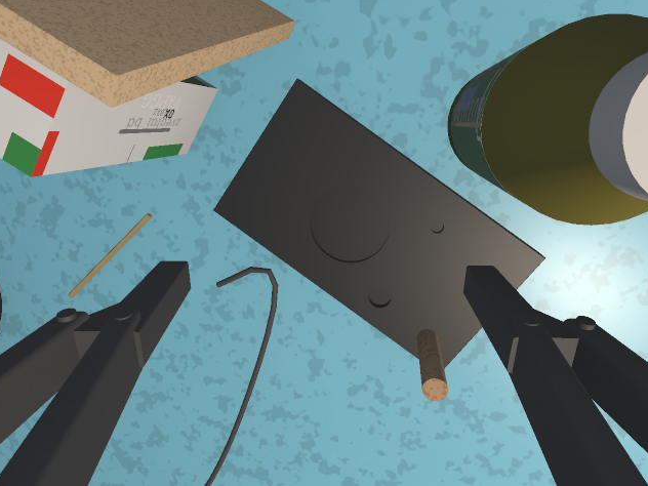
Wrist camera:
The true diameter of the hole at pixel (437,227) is 0.7 centimetres.
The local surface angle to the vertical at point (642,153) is 90 deg.
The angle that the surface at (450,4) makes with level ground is 0 deg.
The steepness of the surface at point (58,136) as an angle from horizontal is 90 deg.
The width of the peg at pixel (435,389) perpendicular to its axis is 1.1 centimetres.
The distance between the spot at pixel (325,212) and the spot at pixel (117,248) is 12.7 centimetres.
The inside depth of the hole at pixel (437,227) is 0.4 centimetres.
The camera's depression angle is 71 deg.
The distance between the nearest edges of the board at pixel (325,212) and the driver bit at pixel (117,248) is 4.1 centimetres.
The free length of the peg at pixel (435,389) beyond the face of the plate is 4.5 centimetres.
